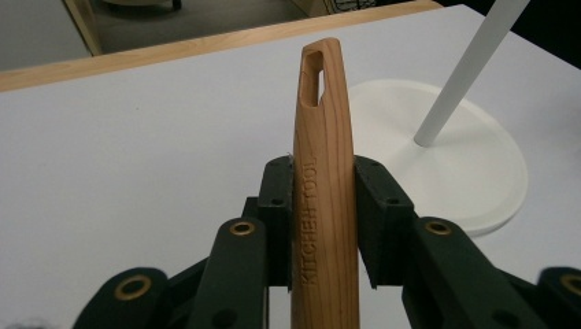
- Along the viewing direction, how far away is the wooden handle near (322, 170)? I need it in cm.
- The wooden handle near (322, 170) appears at a camera distance of 9.1 cm.
- How far into the scene is point (199, 233), counting from the camera? I need it in cm.
- From the lens, point (199, 233) is about 24.0 cm away.
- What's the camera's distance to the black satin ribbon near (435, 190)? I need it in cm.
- I can't see the black satin ribbon here.
